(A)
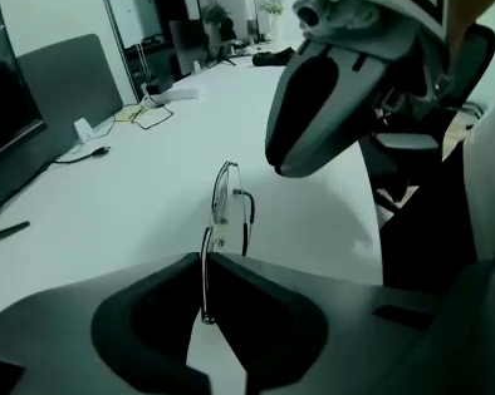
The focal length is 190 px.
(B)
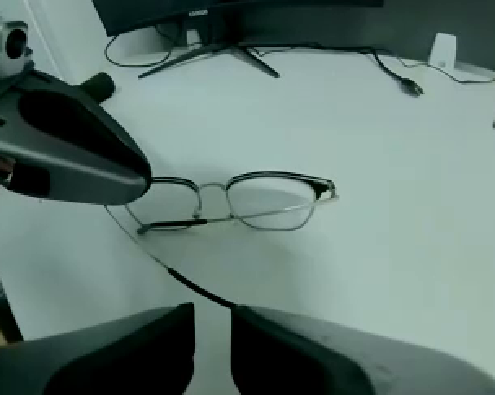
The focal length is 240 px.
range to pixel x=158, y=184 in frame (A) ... 25.1 cm
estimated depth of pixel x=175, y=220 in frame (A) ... 21.1 cm
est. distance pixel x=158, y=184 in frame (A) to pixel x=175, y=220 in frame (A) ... 7.3 cm
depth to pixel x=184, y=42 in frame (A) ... 63.5 cm
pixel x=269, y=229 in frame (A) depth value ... 20.2 cm
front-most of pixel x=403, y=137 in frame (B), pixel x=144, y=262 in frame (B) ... pixel x=144, y=262 in frame (B)
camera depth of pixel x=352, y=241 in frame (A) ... 18.8 cm
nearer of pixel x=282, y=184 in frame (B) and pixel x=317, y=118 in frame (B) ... pixel x=282, y=184 in frame (B)
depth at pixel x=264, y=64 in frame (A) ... 71.0 cm
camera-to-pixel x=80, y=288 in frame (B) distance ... 16.3 cm
